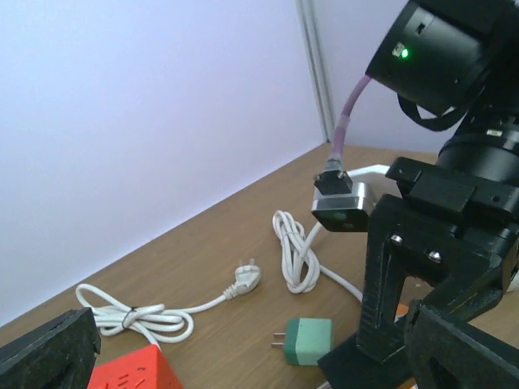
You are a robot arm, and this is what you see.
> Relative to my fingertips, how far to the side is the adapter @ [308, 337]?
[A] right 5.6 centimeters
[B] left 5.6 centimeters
[A] right 5.6 centimeters
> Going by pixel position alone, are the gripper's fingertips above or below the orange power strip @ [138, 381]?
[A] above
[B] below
[A] above
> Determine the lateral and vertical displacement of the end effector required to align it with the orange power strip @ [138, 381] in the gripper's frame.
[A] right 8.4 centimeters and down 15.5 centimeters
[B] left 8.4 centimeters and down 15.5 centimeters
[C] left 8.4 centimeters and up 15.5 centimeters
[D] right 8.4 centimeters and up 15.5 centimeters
[B] left 8.4 centimeters and down 15.5 centimeters
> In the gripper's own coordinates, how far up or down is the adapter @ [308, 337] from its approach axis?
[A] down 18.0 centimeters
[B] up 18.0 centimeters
[A] down 18.0 centimeters
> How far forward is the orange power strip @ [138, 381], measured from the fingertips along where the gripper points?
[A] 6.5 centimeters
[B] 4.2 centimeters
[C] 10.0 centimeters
[C] 10.0 centimeters
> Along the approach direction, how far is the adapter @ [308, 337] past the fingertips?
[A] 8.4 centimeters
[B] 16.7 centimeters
[B] 16.7 centimeters
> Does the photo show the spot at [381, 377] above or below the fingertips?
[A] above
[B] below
[B] below
